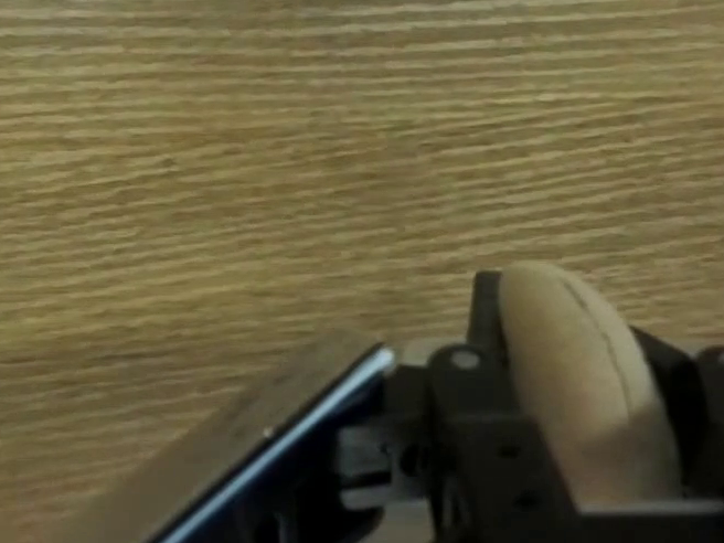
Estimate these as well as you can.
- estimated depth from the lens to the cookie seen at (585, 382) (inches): 5
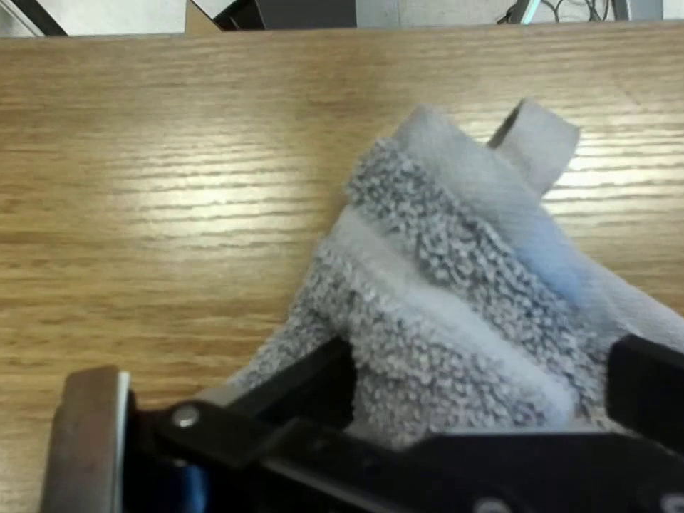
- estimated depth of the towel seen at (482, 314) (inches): 5
